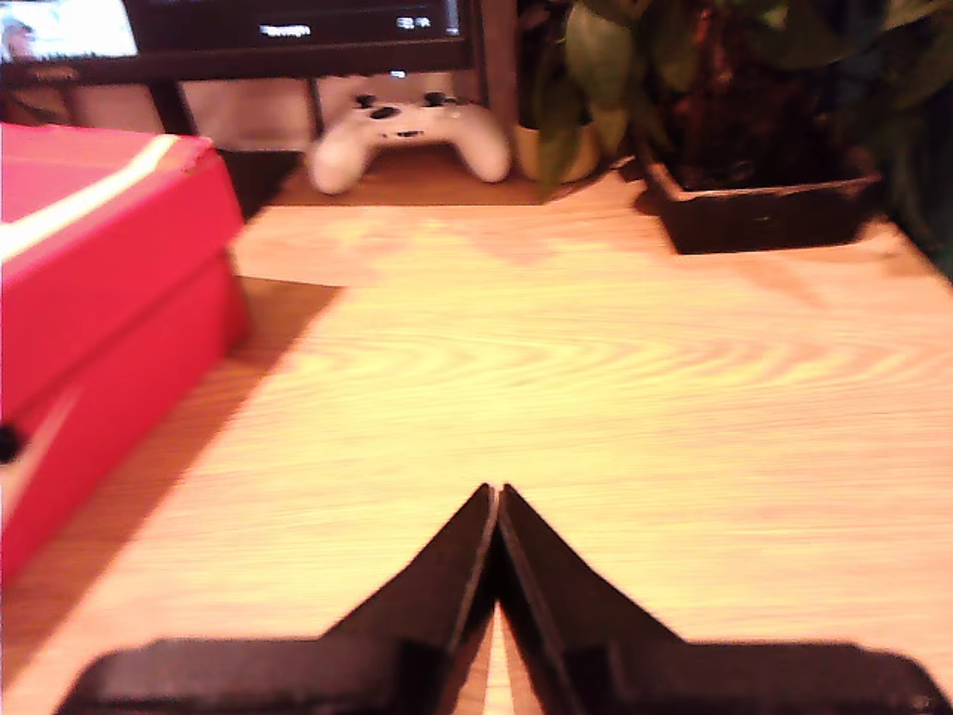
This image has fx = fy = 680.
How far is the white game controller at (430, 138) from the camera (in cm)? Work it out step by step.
True size ≈ 15.4 cm
Opposite edges: (310, 148), (502, 133)
Apparent size = √((502 - 310)² + (148 - 133)²) = 193 px
Distance = focal length · true size / apparent size = 680 · 15.4 / 193 = 54.3 cm
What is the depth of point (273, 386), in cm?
35.8
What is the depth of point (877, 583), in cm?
24.4
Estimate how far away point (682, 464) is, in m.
0.295
